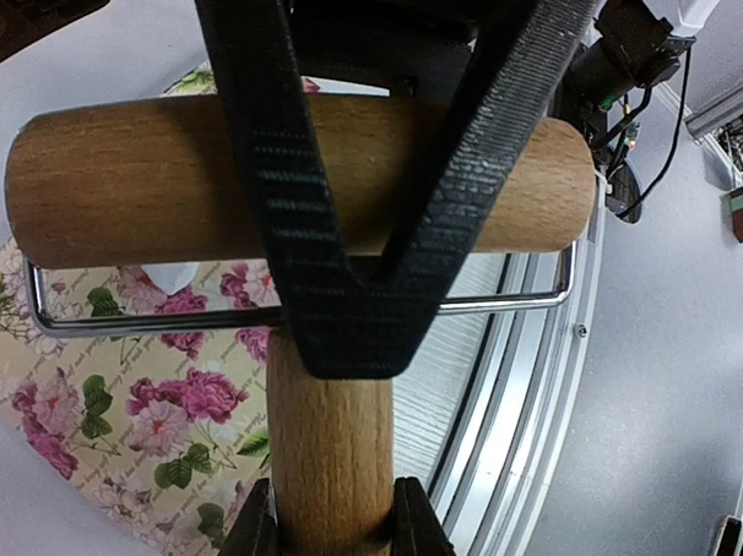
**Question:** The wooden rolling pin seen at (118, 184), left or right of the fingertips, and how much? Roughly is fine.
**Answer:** left 0.03 m

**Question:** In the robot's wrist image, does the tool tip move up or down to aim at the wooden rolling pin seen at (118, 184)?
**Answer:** up

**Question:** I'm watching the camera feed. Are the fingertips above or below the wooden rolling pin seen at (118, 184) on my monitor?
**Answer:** below

